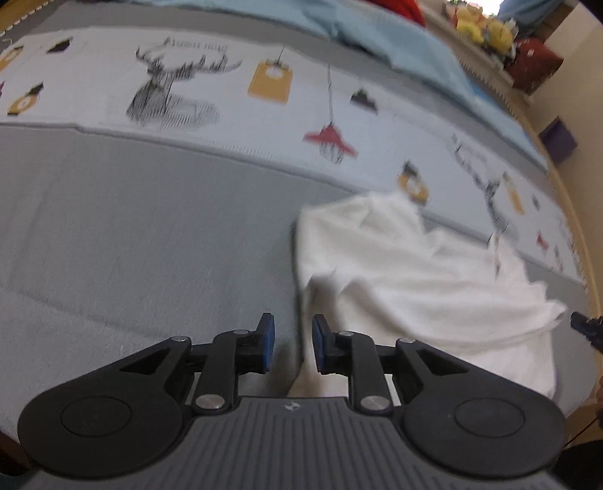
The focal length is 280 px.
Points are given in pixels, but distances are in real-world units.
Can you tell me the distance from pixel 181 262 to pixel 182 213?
50 millimetres

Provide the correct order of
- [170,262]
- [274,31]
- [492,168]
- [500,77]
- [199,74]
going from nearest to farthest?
[170,262], [199,74], [274,31], [492,168], [500,77]

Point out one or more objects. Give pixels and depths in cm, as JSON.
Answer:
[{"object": "white garment", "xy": [414, 271], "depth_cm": 27.8}, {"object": "grey bed cover", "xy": [132, 234], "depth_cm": 22.4}]

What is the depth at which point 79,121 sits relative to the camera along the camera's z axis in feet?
0.801

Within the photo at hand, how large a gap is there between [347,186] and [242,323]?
0.205 metres

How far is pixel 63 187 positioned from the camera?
0.696 ft

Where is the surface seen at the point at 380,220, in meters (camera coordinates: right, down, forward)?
(0.094, -0.035, 0.295)

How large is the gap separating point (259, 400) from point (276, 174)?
27.1 cm

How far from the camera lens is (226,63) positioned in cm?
36.8

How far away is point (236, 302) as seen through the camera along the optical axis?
0.234 metres

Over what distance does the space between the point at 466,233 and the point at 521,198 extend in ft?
1.283

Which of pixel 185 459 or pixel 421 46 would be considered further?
pixel 421 46

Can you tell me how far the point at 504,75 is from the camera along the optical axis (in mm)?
957

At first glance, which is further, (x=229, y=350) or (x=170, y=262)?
(x=170, y=262)

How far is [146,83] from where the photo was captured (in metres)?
0.300

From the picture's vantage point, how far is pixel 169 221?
242 millimetres

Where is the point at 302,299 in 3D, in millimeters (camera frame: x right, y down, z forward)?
(7, 43, 255)

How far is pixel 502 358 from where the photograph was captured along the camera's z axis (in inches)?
11.92
